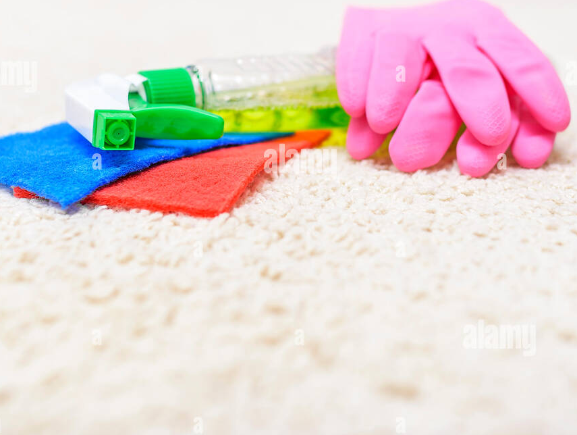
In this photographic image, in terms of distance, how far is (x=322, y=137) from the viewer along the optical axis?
0.68 metres

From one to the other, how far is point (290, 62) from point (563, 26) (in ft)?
3.11

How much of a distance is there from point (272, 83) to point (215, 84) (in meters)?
0.06

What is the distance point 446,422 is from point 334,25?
118cm

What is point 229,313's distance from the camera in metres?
0.40

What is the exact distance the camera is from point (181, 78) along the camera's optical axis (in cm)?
63

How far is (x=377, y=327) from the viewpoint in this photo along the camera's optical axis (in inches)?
15.3

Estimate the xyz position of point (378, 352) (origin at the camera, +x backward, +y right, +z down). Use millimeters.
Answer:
(-371, 48, 72)

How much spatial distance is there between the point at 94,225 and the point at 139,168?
7 cm

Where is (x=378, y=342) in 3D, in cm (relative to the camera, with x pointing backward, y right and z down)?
(-38, 5, 7)

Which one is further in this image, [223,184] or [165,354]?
[223,184]

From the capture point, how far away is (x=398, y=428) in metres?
0.33

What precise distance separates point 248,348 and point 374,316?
0.25 ft

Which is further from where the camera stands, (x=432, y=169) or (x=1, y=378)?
(x=432, y=169)

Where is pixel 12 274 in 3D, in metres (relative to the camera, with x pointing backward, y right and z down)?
(-0.44, -0.17, 0.04)

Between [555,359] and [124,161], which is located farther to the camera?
[124,161]

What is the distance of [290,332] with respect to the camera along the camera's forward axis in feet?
1.27

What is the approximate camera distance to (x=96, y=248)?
0.46m

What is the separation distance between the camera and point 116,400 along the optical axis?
34cm

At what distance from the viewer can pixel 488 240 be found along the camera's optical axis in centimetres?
48

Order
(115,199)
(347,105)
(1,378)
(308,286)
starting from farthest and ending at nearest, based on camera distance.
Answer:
(347,105) > (115,199) > (308,286) > (1,378)

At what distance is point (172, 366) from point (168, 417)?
3cm

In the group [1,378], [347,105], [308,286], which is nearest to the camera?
[1,378]
